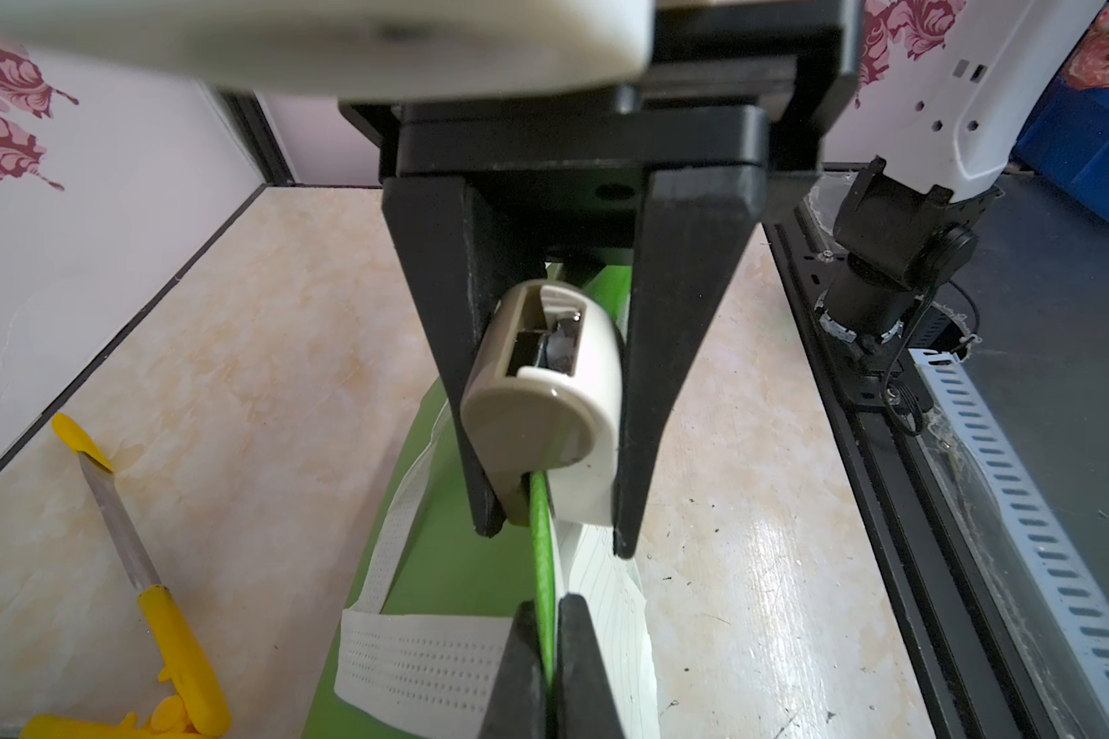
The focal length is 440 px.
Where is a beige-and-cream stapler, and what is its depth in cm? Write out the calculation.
Pixel: (543, 403)
Edge pixels: (465, 391), (621, 407)
Span in the image = sqrt((621 - 465)^2 + (407 - 391)^2) = 157 px
Physical span ≈ 3.1 cm
Distance from the camera = focal length * physical span / span in the image = 440 * 3.1 / 157 = 8.7 cm
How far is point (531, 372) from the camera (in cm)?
8.4
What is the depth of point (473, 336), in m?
0.095
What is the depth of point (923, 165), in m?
0.304
